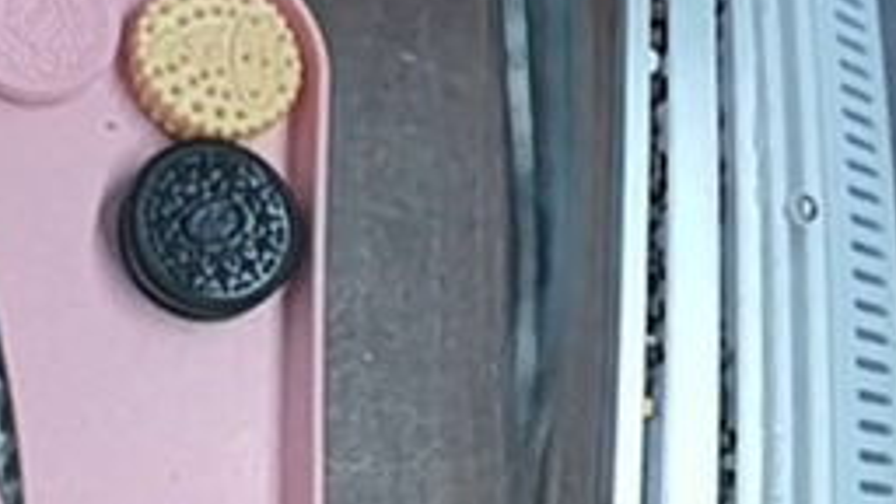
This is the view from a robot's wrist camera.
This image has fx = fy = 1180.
**Question:** Shove the black disc seen at (211, 222) toward the pink disc seen at (33, 29): does it go left or right in this picture?
**Answer:** left

**Question:** To get the black disc seen at (211, 222) more centred, should the arm rotate the camera a bit left?
**Answer:** yes

**Question:** If a banner gradually covered the image from the top down, which of the pink disc seen at (33, 29) or the black disc seen at (211, 222) would be hidden first?
**Answer:** the pink disc

**Question:** With y measured downward from the top of the image, whose center has the higher y number, the pink disc seen at (33, 29) or the black disc seen at (211, 222)?
**Answer:** the black disc

